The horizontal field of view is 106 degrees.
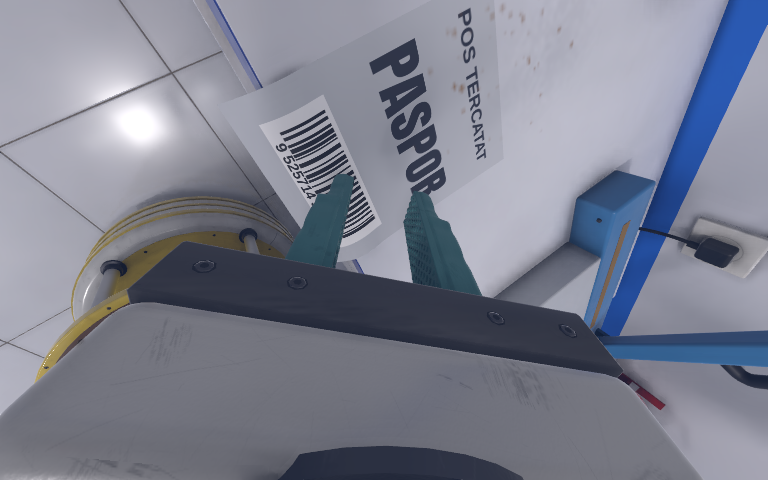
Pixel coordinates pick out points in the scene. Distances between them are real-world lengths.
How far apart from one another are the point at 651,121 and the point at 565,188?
160mm

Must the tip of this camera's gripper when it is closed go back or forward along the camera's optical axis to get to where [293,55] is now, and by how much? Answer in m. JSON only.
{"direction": "back", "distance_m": 0.028}

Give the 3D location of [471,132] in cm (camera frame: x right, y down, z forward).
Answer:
(7.3, -9.0, 24.2)

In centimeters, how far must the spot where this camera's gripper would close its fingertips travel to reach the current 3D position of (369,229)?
5.6

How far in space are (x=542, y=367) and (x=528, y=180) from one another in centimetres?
29.3

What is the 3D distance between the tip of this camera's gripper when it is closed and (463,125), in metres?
0.108

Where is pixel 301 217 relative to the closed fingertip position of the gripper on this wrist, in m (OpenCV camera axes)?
(-0.060, 0.008, 0.036)

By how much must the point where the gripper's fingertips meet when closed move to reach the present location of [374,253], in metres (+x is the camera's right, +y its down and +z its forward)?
(-0.006, 0.037, 0.071)

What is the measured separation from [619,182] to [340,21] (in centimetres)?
39.7

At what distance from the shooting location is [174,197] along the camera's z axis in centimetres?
85.6

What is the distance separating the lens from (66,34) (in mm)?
616

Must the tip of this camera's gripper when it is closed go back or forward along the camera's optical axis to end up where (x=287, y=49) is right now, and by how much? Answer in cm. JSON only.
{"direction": "back", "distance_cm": 3.0}

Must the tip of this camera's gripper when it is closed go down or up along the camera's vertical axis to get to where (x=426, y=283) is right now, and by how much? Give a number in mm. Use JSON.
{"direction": "down", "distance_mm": 42}

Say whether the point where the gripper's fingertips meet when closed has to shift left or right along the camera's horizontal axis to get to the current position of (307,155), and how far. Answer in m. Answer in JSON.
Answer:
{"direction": "left", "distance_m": 0.046}

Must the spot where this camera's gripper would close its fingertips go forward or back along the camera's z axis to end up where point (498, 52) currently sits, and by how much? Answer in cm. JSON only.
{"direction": "forward", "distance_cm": 3.4}

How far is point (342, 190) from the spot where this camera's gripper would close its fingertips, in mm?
38

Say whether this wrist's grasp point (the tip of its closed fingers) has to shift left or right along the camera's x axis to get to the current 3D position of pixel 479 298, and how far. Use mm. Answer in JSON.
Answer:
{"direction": "right", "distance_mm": 29}

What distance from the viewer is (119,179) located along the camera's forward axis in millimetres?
774

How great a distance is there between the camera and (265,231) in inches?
33.01

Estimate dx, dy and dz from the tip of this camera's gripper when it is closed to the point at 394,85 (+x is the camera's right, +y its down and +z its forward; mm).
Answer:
(10, -77, 7)
